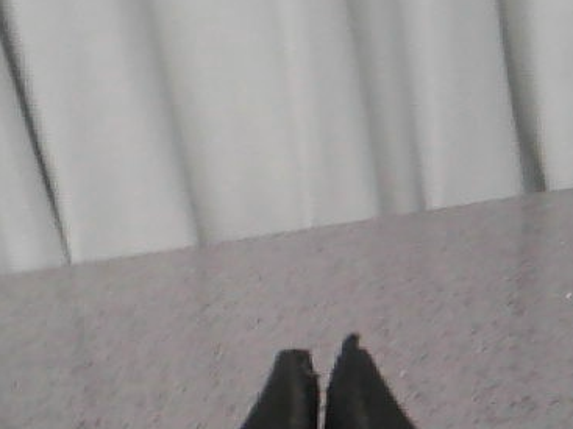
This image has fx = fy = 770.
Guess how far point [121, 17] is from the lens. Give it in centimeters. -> 58.1 cm
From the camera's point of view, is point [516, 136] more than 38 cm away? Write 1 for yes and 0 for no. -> 1
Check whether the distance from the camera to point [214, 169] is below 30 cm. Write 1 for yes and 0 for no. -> 0
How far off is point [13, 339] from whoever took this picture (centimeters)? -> 51.9 cm
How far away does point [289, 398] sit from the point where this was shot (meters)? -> 0.096 m
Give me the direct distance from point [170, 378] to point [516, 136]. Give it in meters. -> 0.399 m
